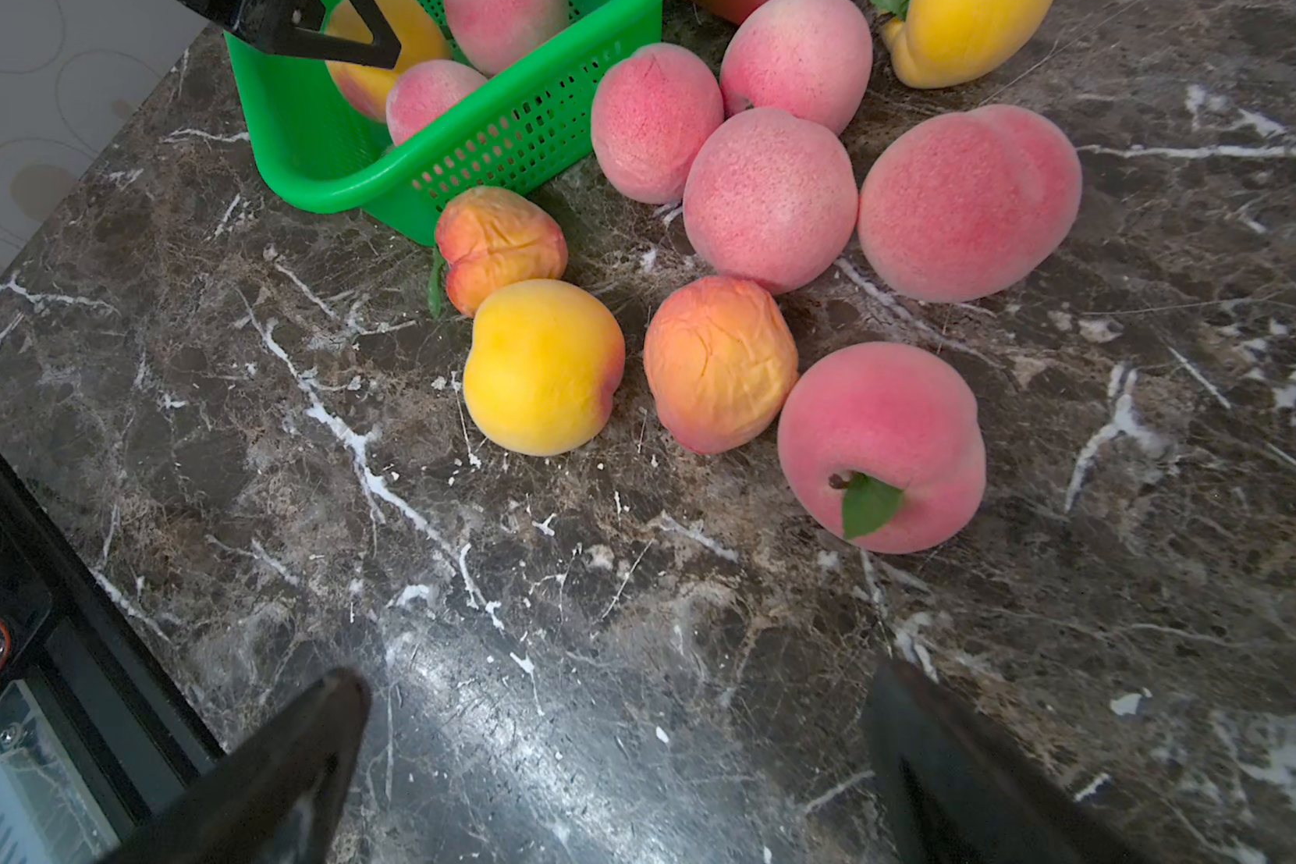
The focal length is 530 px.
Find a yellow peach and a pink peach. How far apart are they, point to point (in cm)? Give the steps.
Yellow peach: at (719, 345), depth ≈ 21.5 cm
Pink peach: at (969, 205), depth ≈ 20.6 cm
Offset in the image plane ≈ 10.8 cm
Depth offset = 21.5 − 20.6 = 0.9 cm
Straight-line distance = √(offset in the image plane² + depth offset²) = √(10.8² + 0.9²) = 10.8 cm
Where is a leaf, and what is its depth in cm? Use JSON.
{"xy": [870, 501], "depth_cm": 18.4}
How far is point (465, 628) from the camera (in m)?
0.275
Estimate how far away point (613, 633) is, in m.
0.256
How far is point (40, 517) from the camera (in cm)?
38.1
